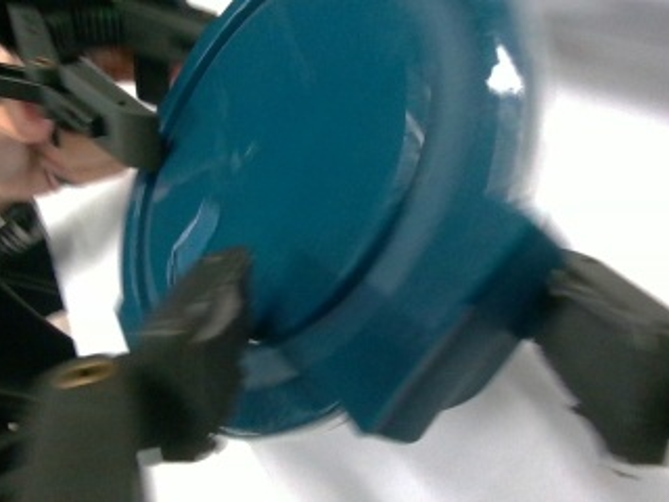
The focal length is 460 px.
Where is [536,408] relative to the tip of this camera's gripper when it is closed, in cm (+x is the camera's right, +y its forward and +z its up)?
(4.6, 1.9, -3.8)

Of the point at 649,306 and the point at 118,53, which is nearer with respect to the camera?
the point at 649,306

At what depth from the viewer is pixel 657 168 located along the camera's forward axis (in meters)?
0.136

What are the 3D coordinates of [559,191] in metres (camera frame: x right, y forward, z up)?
(0.077, 0.152, 0.020)

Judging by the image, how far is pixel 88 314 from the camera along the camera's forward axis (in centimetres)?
29.9

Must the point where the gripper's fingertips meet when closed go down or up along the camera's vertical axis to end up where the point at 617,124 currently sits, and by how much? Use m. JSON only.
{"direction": "up", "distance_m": 0.051}

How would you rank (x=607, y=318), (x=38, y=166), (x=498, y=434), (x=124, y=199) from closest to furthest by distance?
1. (x=607, y=318)
2. (x=498, y=434)
3. (x=38, y=166)
4. (x=124, y=199)

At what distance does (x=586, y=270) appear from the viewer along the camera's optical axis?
7.7 cm

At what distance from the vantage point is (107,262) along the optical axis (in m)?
0.310

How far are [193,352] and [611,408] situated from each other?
6.3cm

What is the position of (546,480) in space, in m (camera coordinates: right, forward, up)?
(0.059, 0.123, -0.064)

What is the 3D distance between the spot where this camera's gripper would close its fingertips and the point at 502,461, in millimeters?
68

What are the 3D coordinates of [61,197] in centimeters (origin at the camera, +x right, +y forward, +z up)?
(-23.1, 39.2, 4.5)

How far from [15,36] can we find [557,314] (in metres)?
0.232

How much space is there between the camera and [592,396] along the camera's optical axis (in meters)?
0.071

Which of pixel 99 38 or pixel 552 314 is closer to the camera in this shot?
pixel 552 314

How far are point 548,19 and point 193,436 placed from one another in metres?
0.198

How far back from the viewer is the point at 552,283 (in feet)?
0.257

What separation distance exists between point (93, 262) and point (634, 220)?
32.0 cm

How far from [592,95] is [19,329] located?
0.489m

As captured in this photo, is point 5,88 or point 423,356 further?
point 5,88

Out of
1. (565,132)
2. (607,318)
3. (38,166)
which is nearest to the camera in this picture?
(607,318)

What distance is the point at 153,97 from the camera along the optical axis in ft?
0.773

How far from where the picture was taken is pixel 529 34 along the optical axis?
18.2cm

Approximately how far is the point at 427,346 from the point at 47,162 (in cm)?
27.2

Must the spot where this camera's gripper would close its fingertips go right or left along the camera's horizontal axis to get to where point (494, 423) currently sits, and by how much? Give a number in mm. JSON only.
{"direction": "right", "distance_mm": 36}

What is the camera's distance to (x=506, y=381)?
0.456 feet
